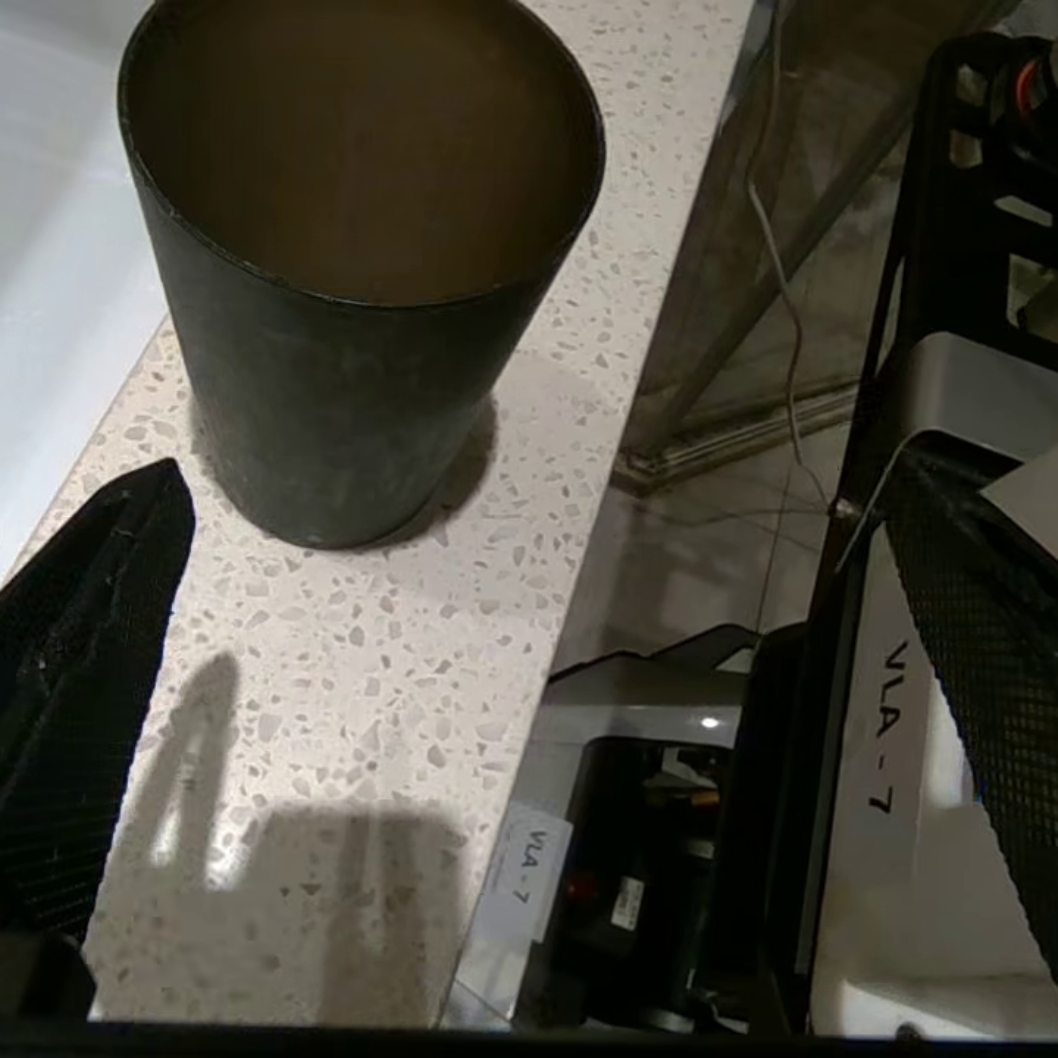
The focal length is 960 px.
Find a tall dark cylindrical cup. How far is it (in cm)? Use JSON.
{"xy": [368, 152], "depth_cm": 17.9}
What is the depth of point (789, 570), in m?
1.299
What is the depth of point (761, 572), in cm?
128.7
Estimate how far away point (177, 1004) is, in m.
0.196
